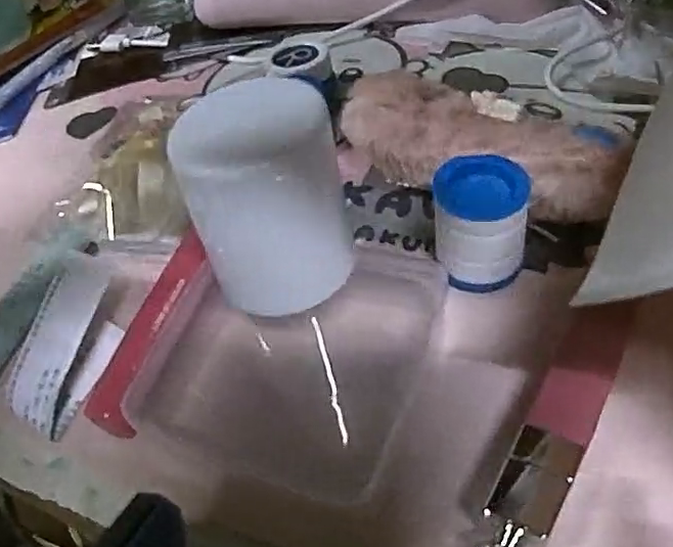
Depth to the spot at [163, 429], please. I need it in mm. The camera is 184 mm from the spot at [163, 429].
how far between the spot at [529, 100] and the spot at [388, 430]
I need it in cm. 16.3 cm
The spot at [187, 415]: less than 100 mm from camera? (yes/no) No.
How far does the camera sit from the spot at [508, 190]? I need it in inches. The depth is 7.1 in.
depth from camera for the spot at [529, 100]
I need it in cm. The depth is 25.8 cm.
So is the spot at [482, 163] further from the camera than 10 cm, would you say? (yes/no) Yes.
